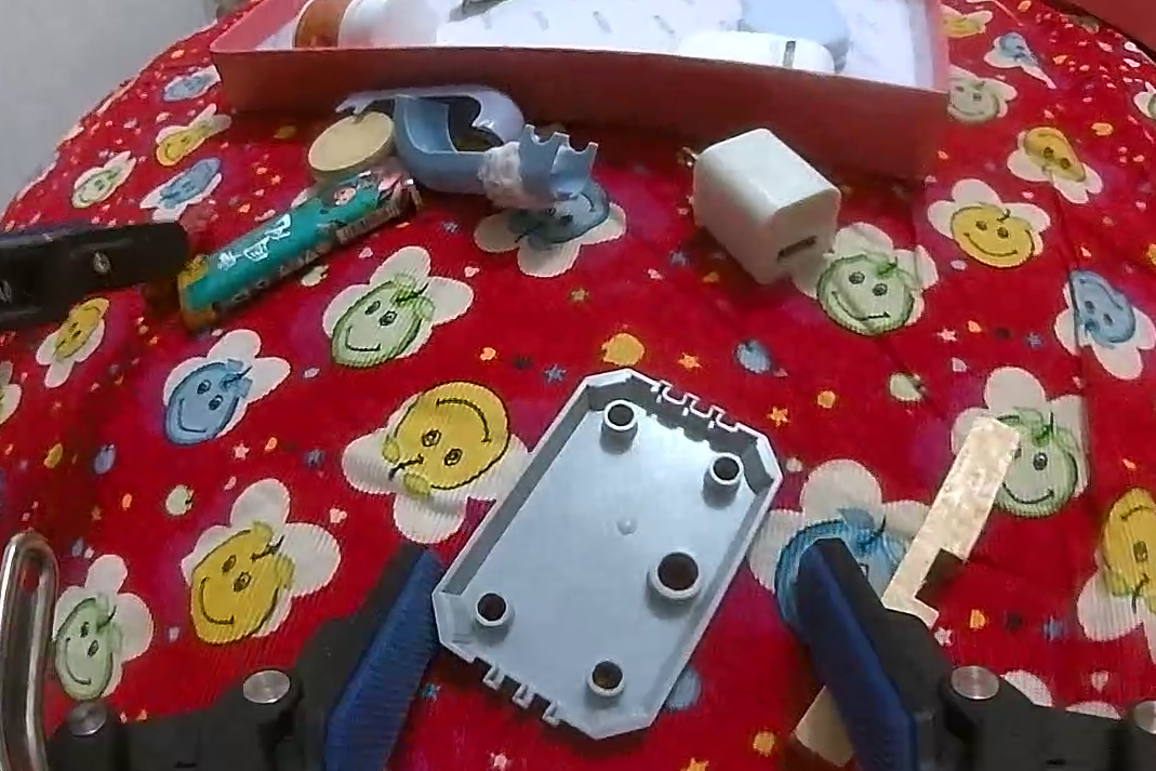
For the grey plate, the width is 5 centimeters.
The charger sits 15 centimeters from the camera.
